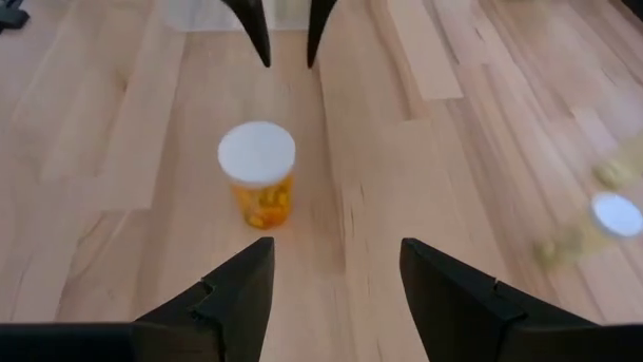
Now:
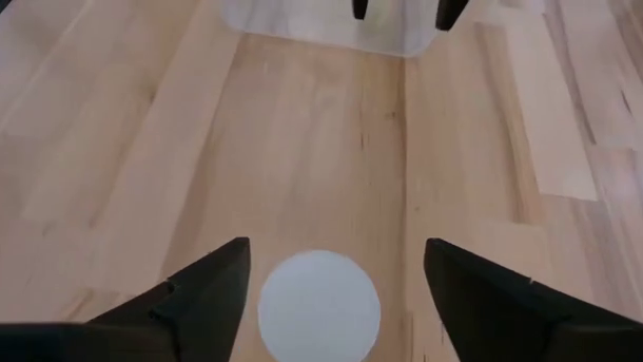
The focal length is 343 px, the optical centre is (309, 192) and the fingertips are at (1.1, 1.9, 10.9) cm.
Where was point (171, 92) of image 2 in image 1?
[139, 81]
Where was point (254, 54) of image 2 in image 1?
[199, 46]
